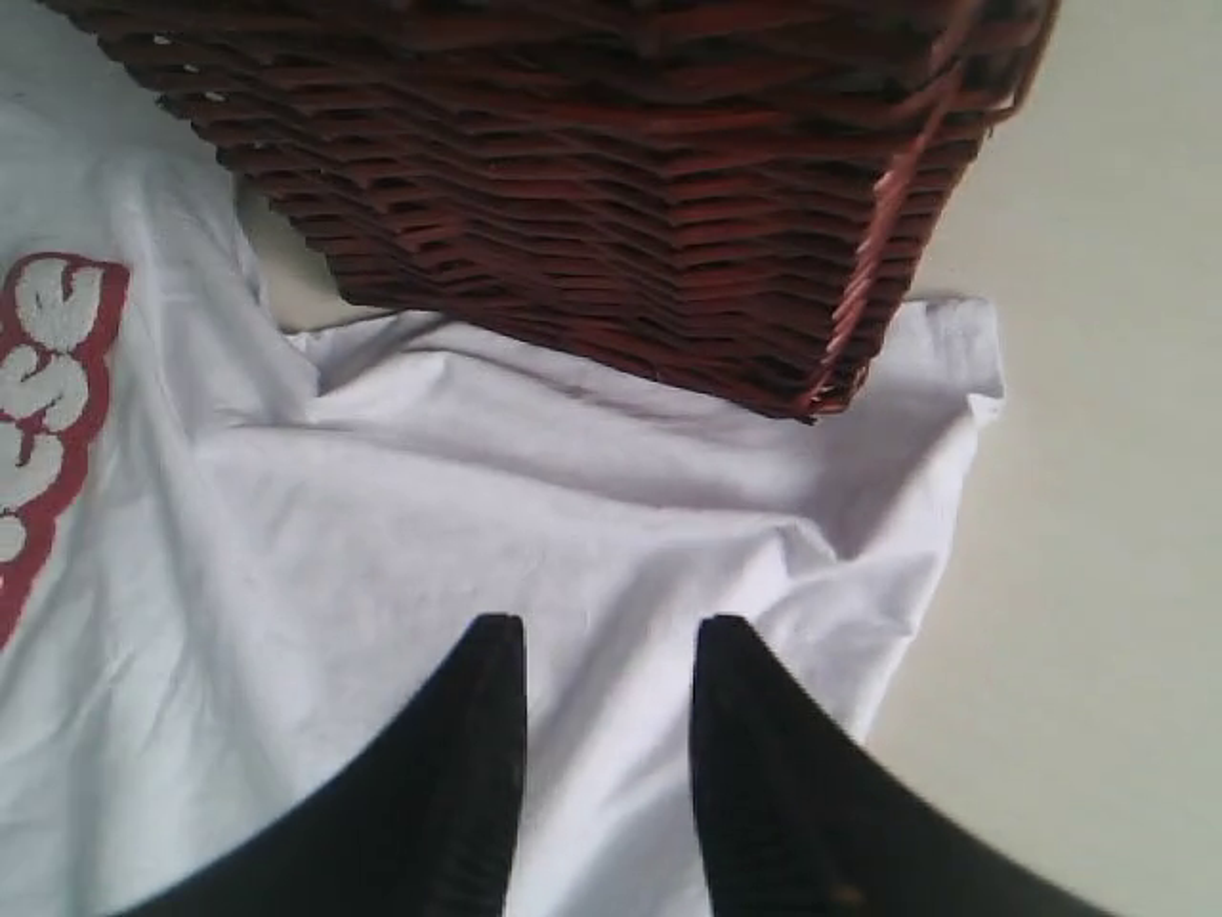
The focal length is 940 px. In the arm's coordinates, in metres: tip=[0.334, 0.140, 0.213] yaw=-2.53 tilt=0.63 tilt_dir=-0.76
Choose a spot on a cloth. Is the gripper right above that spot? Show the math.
Cloth: at (298, 511)
Where the gripper would land: (690, 678)
Error right in the picture ≈ -0.155 m
Error up in the picture ≈ 0.062 m
Picture right, in the arm's axes = (cos(yaw), sin(yaw)) = (cos(-2.53), sin(-2.53)) = (-0.819, -0.574)
Picture up, in the arm's axes = (-sin(yaw), cos(yaw)) = (0.574, -0.819)
Move = error right * picture right + error up * picture up = -0.155 * (-0.819, -0.574) + 0.062 * (0.574, -0.819) = (0.163, 0.038) m
Goal = tip + move = (0.334, 0.140) + (0.163, 0.038) = (0.497, 0.178) m
Length of the move = sqrt(0.163^2 + 0.038^2) = 0.167 m
Lined up (within 0.02 m)? 0.167 >= 0.02, so no
